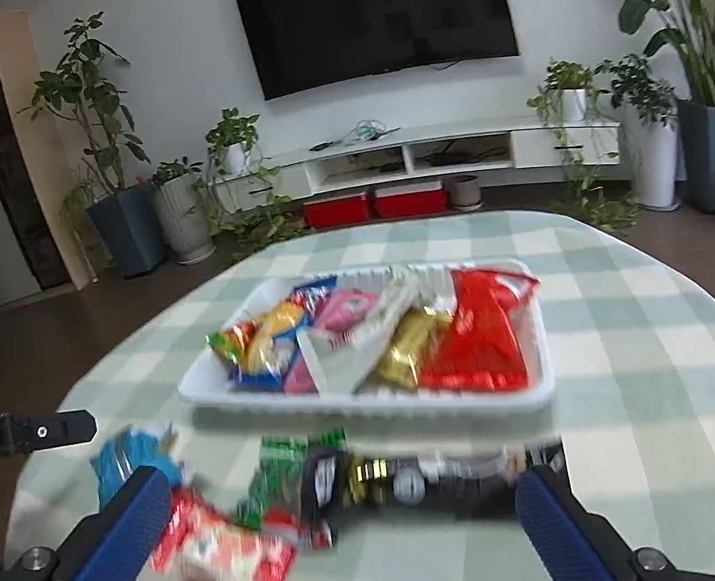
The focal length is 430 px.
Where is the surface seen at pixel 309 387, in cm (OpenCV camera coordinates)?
(-3.6, 7.2, 31.3)

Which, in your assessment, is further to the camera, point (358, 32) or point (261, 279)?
point (358, 32)

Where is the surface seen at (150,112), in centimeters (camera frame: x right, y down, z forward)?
(-123.8, -113.3, 225.1)

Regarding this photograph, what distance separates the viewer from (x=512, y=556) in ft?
0.551

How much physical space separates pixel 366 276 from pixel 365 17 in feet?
6.515

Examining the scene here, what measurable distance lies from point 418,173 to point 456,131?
0.281 m

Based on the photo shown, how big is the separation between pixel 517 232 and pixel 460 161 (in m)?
1.635

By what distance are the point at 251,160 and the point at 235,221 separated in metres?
0.349

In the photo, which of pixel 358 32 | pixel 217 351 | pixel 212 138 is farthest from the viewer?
pixel 212 138

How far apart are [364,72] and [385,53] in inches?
5.87

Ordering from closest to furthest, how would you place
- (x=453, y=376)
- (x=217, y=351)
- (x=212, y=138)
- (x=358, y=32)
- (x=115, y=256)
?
(x=453, y=376) → (x=217, y=351) → (x=358, y=32) → (x=212, y=138) → (x=115, y=256)

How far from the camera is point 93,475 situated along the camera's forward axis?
0.277m

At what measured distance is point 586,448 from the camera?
0.215 m

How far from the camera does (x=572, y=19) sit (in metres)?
1.648

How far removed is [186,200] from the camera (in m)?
2.198

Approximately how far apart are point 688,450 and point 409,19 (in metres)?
2.197

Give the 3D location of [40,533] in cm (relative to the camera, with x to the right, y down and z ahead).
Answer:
(-24.7, 17.8, 22.3)

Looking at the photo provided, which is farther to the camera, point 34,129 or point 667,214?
point 34,129

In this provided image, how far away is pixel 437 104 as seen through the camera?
204.9 centimetres

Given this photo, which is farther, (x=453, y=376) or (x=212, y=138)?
(x=212, y=138)

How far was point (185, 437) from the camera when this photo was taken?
0.303 m

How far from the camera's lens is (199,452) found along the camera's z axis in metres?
0.285

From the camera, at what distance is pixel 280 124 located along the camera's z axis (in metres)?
2.218
